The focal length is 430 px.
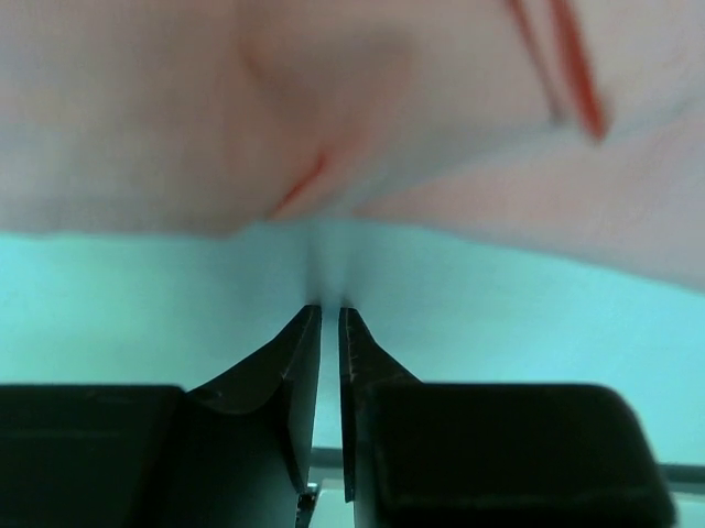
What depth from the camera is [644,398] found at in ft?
0.623

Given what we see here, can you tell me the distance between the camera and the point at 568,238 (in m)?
0.129

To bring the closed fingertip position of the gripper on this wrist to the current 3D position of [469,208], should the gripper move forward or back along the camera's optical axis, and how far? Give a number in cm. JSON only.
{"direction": "back", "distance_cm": 2.7}

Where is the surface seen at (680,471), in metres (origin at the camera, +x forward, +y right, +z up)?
(0.242, 0.190, -0.115)

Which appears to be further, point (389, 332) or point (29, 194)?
point (389, 332)

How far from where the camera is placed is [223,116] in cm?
10.5

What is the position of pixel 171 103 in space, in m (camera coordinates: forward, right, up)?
(0.102, -0.041, 0.039)

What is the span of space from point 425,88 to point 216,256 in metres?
0.076

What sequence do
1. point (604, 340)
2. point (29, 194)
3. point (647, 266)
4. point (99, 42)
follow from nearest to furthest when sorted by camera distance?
point (99, 42)
point (29, 194)
point (647, 266)
point (604, 340)

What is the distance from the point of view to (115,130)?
10.6 cm

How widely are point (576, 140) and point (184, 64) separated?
97 mm

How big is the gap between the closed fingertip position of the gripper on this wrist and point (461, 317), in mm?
46

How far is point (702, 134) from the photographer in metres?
0.109

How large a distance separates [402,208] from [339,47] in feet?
0.148

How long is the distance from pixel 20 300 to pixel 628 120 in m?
0.187

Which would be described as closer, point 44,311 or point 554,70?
point 554,70

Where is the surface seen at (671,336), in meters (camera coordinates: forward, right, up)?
(0.162, 0.124, -0.026)

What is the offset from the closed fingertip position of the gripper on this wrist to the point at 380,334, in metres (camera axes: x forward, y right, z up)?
(0.008, 0.019, -0.007)

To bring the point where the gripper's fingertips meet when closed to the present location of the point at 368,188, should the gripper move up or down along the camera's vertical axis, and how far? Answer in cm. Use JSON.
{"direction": "up", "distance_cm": 3.8}

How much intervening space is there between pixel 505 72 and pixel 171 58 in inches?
2.99

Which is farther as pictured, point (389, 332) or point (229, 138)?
point (389, 332)

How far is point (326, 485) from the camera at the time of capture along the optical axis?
22.5 centimetres

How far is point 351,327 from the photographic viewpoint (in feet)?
0.390

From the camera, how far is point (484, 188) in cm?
11.9

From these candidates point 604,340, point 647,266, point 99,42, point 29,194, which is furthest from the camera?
point 604,340

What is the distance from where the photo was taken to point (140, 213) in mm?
121

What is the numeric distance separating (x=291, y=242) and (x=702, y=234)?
0.124 m
